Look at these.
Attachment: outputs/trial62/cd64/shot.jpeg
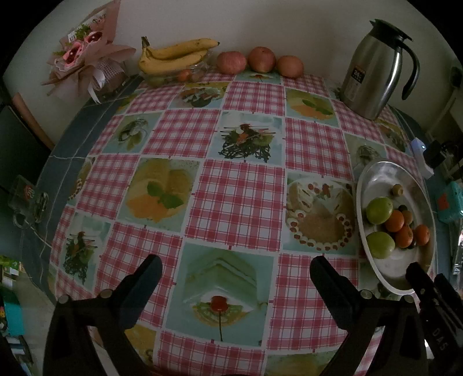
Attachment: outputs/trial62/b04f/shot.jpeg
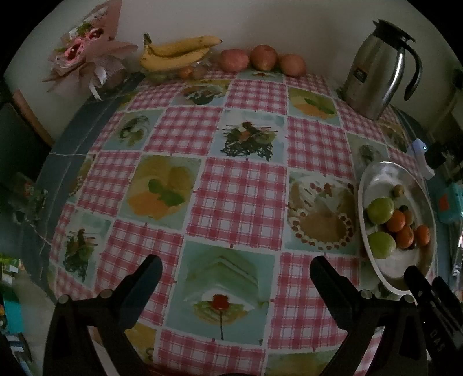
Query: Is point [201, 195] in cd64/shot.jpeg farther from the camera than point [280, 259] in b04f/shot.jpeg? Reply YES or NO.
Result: YES
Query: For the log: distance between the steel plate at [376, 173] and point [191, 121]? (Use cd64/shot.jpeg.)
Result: 14.0 inches
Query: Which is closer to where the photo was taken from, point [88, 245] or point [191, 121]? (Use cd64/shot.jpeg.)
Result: point [88, 245]
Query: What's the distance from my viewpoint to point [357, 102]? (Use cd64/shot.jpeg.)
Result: 11.8 inches
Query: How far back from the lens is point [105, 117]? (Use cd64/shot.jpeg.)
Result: 13.6 inches
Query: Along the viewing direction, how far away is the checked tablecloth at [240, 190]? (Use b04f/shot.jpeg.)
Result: 9.6 inches
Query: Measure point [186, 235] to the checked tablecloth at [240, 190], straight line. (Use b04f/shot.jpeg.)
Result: 3.7 inches
